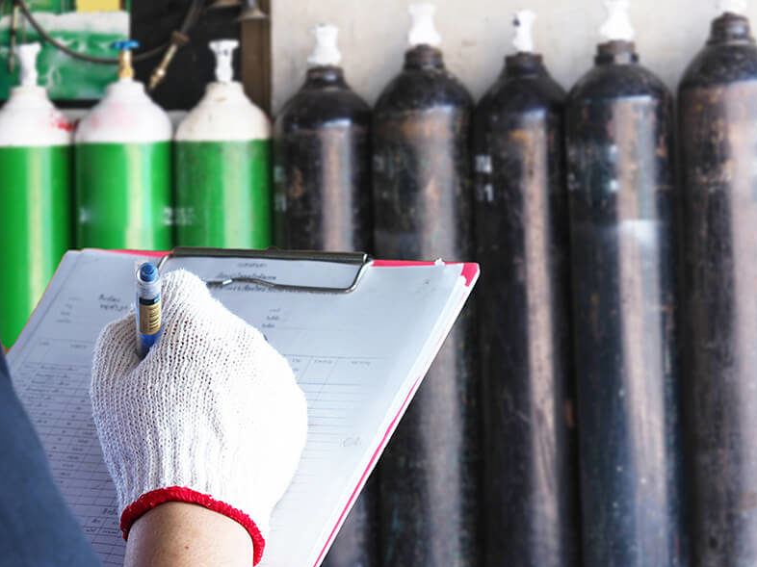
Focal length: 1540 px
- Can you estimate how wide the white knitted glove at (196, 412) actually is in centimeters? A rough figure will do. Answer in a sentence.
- The white knitted glove at (196, 412) has a width of 10 cm.
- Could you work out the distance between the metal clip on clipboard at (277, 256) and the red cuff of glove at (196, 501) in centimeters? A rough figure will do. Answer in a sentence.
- The actual distance between the metal clip on clipboard at (277, 256) and the red cuff of glove at (196, 501) is close to 24 cm.
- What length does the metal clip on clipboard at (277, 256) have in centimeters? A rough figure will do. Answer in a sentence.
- From one end to the other, the metal clip on clipboard at (277, 256) is roughly 12 cm.
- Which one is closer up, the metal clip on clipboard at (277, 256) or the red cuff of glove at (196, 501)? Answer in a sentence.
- Measured from the camera, the closer of the metal clip on clipboard at (277, 256) and the red cuff of glove at (196, 501) is the red cuff of glove.
